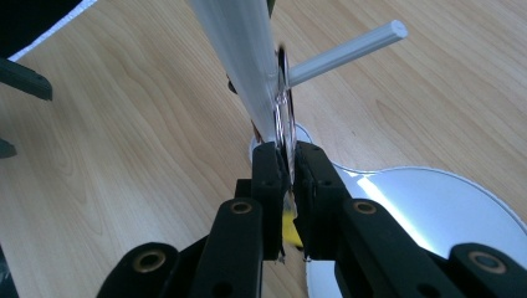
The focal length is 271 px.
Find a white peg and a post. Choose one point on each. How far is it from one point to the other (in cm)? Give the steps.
White peg: pixel (347, 50), depth ≈ 9.8 cm
Post: pixel (240, 56), depth ≈ 8.0 cm
Difference in the image plane ≈ 3.8 cm
Depth difference = 9.8 - 8.0 = 1.8 cm
Straight-line distance = √(difference in the image plane² + depth difference²) = √(3.8² + 1.8²) = 4.2 cm
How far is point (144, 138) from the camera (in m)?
0.282
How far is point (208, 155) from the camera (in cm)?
26.5
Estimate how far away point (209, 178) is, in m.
0.260
